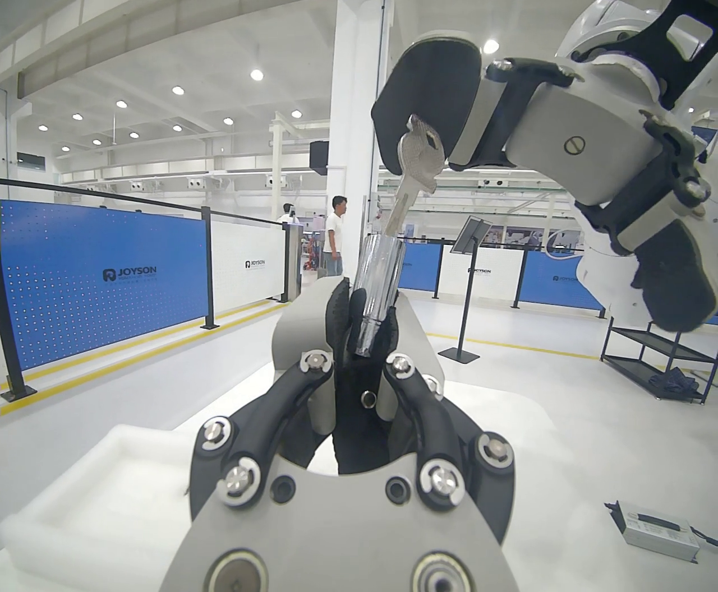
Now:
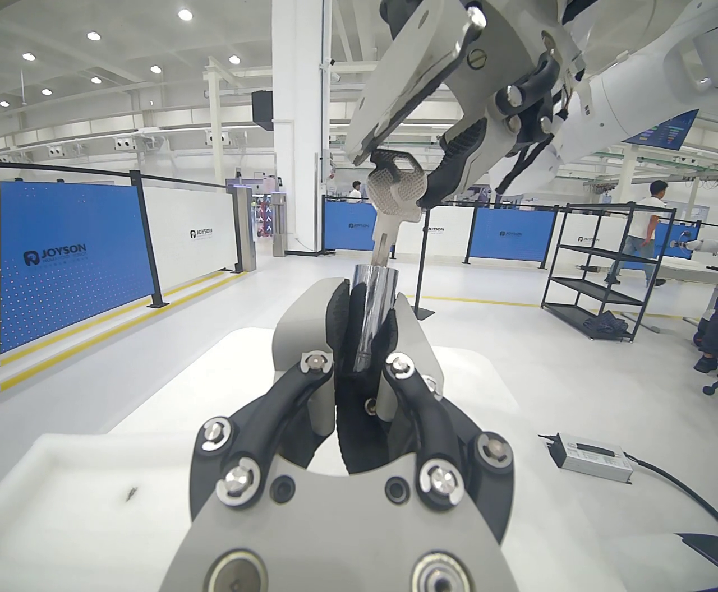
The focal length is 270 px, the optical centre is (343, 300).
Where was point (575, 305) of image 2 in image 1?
[640, 359]
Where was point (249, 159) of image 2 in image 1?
[302, 200]
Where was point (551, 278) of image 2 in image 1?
[611, 328]
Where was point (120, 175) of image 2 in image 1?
[190, 210]
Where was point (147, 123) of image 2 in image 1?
[217, 166]
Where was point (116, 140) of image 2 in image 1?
[189, 180]
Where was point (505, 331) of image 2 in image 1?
[559, 383]
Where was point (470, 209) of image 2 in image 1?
[519, 252]
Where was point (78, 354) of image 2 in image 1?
[135, 364]
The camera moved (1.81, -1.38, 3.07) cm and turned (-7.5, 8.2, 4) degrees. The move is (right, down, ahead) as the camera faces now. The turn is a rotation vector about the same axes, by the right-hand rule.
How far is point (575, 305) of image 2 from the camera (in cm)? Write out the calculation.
Same point in image 1: (640, 359)
Lens distortion: too large to triangulate
Depth ≈ 273.3 cm
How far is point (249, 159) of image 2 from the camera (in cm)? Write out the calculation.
Same point in image 1: (302, 200)
Lens distortion: small
Corrected for the turn = (302, 200) rotated by (7.5, -8.2, -4) degrees = (248, 158)
Shift in x = 248 - 249 = -1 px, too small to triangulate
Depth ≈ 502.3 cm
